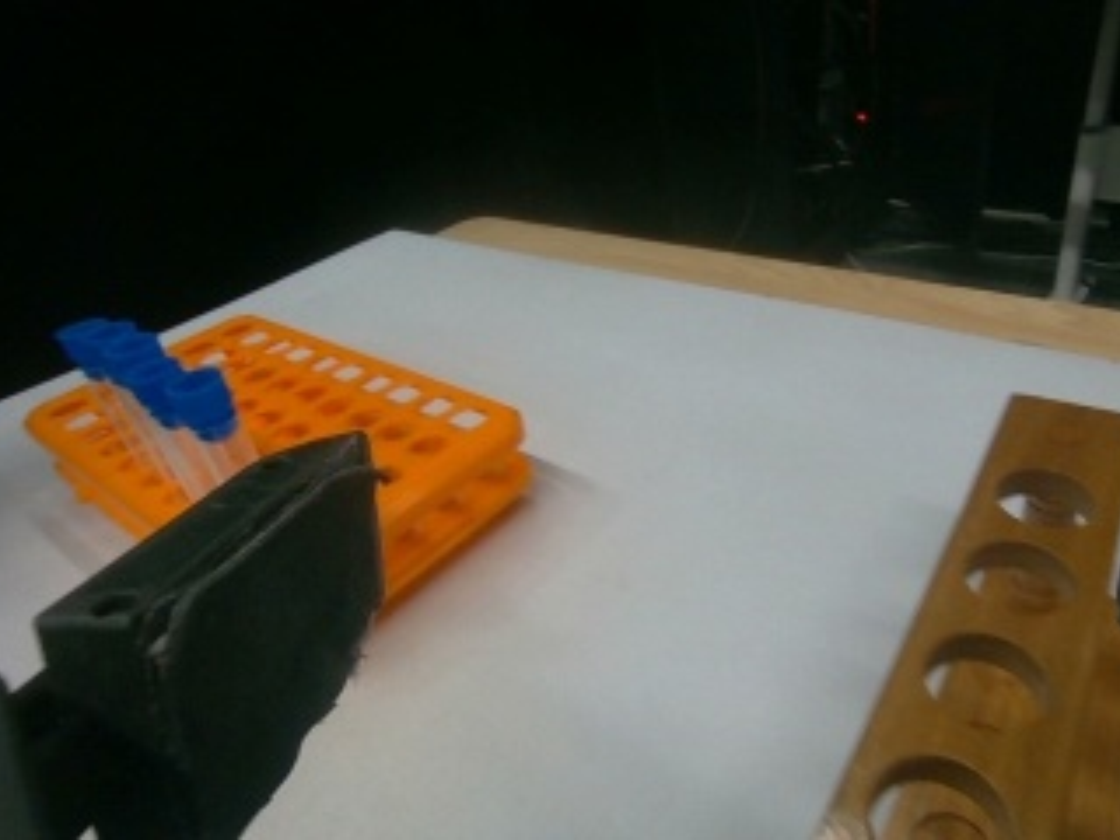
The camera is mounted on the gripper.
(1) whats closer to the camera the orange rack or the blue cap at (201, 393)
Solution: The blue cap.
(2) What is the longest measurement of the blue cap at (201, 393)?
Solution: 22mm.
